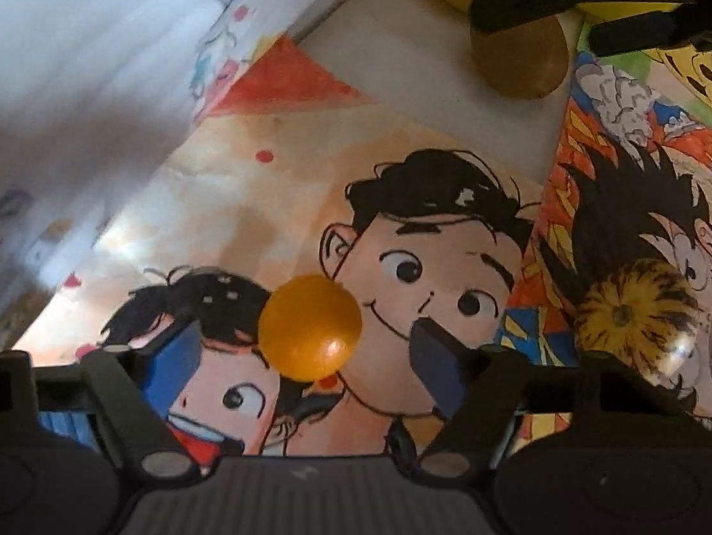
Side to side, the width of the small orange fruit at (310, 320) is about 3 cm.
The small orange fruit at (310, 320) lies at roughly 14 cm from the camera.
